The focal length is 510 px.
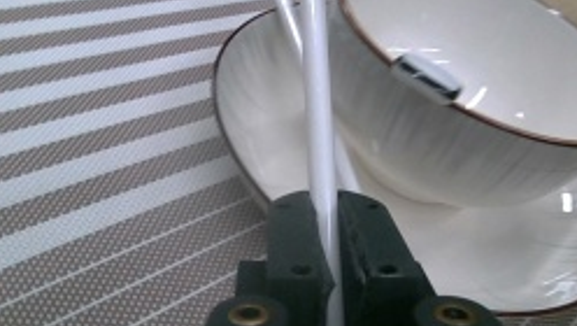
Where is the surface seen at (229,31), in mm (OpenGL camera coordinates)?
(-32, 71, -280)

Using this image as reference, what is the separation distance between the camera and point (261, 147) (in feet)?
0.691

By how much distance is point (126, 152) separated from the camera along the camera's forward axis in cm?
20.0

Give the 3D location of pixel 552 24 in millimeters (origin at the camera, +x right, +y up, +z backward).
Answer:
(113, 59, -223)

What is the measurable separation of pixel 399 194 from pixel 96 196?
12.0cm

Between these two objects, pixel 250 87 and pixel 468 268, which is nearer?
pixel 468 268

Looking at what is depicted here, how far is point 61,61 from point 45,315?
0.406 ft

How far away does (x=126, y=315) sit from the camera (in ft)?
0.505

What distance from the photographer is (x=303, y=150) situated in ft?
0.729

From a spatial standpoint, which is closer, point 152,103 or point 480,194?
point 480,194

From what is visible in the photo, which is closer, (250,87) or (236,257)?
(236,257)

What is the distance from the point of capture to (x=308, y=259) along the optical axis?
81mm

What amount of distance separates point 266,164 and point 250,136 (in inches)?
0.54

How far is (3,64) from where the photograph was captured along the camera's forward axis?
8.47 inches

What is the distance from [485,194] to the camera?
170 millimetres

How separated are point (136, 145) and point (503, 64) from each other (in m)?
0.164

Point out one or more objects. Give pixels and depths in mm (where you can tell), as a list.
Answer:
- white bowl (480,98)
- white chopstick (315,98)
- brown-rimmed plate (526,261): 205 mm

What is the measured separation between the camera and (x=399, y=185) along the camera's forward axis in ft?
0.646
